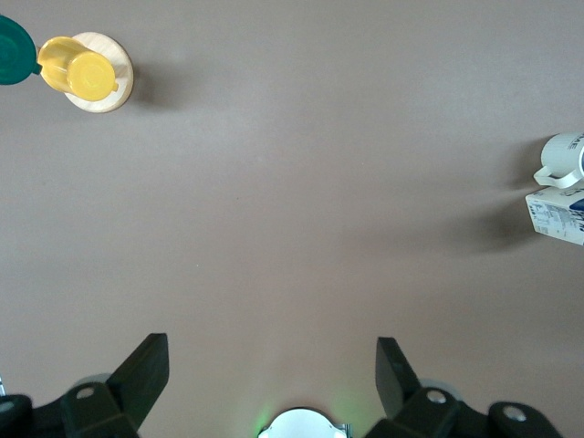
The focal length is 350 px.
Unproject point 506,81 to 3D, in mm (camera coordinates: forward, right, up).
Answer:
(583, 353, 235)

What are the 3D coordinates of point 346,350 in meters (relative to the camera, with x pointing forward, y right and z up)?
(0.703, 0.103, -0.255)

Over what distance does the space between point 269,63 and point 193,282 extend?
42.5 centimetres

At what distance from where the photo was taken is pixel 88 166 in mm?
649

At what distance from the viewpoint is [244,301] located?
2.271ft

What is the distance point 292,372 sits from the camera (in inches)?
28.35

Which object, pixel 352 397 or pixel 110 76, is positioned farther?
pixel 352 397

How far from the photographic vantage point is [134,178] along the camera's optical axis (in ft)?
2.132

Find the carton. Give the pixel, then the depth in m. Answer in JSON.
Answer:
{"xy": [557, 213], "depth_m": 0.555}

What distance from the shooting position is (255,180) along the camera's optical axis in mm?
640

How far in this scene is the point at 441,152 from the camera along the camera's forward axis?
613 mm

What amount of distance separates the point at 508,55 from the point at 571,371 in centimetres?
61.0

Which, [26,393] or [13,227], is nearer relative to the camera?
[13,227]

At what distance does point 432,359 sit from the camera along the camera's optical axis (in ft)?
2.291

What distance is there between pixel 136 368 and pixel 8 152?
0.734m

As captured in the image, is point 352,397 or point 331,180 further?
point 352,397

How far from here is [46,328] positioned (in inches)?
28.61

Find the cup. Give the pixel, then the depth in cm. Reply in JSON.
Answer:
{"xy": [562, 161], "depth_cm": 55.4}

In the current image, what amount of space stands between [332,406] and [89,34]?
830 millimetres
